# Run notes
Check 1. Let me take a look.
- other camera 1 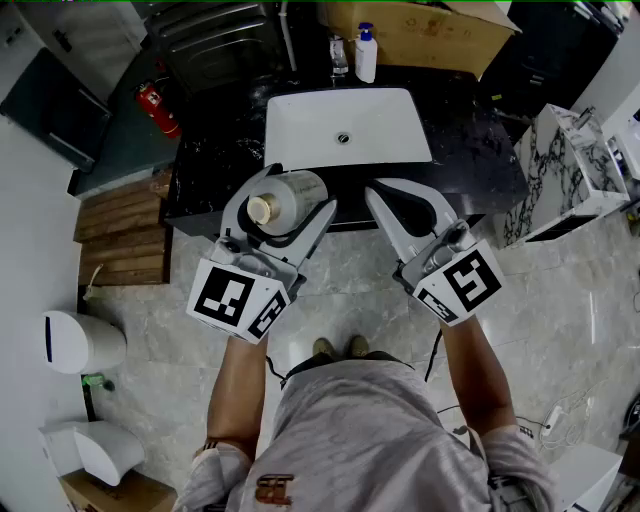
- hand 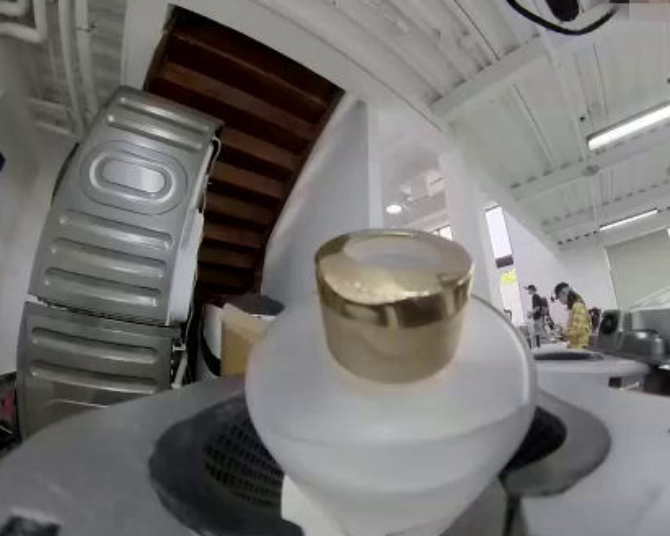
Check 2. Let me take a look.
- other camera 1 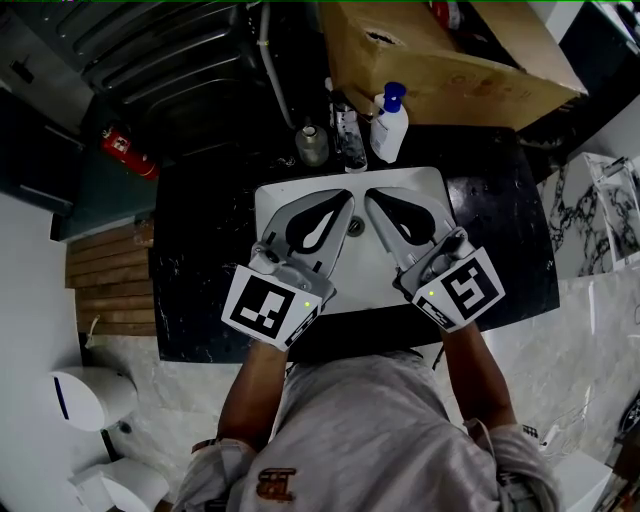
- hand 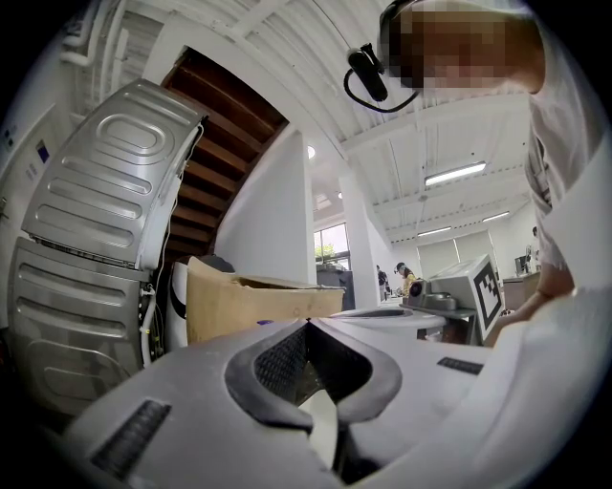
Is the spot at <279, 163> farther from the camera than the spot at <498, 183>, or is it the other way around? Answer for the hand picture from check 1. spot at <498, 183>
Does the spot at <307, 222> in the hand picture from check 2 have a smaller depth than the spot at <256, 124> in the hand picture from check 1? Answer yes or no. Yes.
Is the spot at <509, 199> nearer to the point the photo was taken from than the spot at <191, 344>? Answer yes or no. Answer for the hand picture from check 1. No.
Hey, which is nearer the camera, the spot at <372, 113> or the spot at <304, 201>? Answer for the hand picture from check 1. spot at <372, 113>
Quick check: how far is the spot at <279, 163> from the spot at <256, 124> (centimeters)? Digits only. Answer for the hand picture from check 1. 35
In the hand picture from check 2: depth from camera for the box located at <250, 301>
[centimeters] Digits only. 31
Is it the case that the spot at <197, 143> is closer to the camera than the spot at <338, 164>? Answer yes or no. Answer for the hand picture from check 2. Yes.
